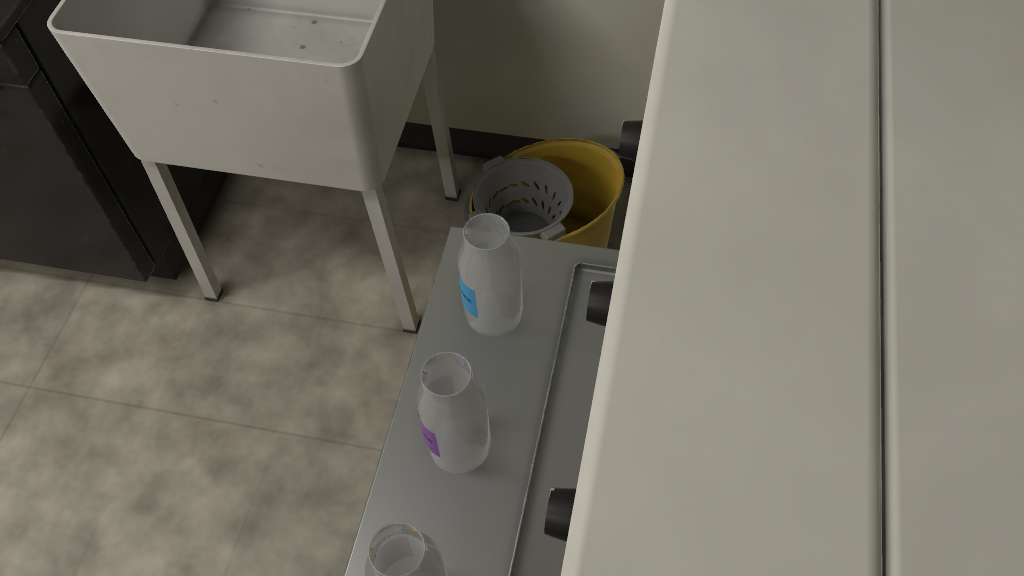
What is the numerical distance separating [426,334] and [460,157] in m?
1.413

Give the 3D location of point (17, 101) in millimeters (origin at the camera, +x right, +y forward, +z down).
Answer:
(-914, 1783, -345)

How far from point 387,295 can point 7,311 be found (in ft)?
3.046

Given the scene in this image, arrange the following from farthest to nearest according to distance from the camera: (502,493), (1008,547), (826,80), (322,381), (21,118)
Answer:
(322,381)
(21,118)
(502,493)
(826,80)
(1008,547)

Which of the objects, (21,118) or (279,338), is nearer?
(21,118)

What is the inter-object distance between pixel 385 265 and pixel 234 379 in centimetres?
47.7

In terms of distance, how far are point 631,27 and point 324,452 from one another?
1149mm

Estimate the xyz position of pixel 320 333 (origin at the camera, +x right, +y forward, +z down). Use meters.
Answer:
(-0.453, 2.282, 0.108)

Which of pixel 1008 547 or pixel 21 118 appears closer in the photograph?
pixel 1008 547

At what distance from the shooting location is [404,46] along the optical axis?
1815 millimetres

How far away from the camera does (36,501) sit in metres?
2.066

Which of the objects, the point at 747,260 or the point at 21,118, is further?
the point at 21,118

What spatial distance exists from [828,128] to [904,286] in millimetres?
148

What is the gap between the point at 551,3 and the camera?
211.4cm

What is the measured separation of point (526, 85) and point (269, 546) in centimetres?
120.3

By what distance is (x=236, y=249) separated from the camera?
7.985 feet

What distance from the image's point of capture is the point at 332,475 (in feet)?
6.809

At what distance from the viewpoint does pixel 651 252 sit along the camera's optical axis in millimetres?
672

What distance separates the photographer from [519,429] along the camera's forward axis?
1.150m

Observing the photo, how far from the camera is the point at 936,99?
0.745 m

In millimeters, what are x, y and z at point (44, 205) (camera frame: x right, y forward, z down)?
(-999, 2063, -176)

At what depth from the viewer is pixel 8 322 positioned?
2.332 meters

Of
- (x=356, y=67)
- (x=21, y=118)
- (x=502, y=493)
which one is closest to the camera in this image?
(x=502, y=493)
